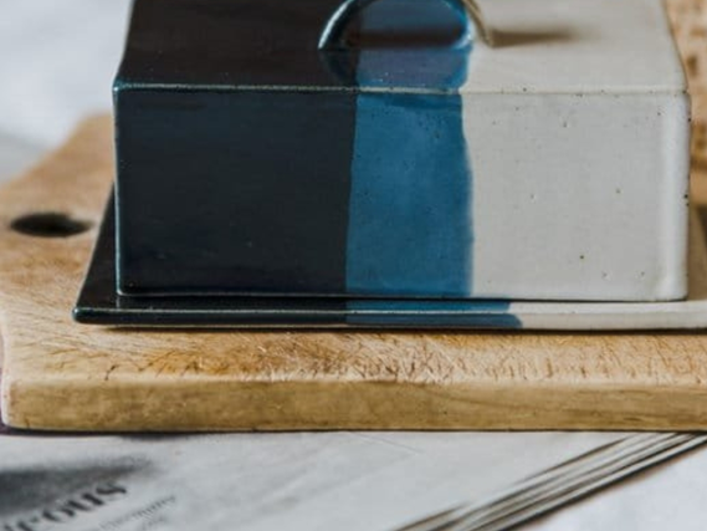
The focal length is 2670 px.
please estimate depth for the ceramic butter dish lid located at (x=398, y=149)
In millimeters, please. about 707 mm
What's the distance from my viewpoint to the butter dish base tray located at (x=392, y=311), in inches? about 28.0 in
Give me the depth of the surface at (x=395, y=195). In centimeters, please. about 71.0 cm
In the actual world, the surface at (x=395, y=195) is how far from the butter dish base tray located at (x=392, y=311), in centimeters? about 3.1 cm
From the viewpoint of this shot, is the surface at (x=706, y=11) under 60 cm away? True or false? false
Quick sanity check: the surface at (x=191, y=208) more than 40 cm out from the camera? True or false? true
